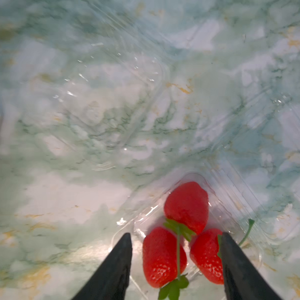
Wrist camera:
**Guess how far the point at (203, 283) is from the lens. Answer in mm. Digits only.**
164

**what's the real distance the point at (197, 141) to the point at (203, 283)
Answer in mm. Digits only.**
133

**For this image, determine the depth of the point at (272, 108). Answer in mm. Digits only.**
161

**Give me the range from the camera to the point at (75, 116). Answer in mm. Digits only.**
182

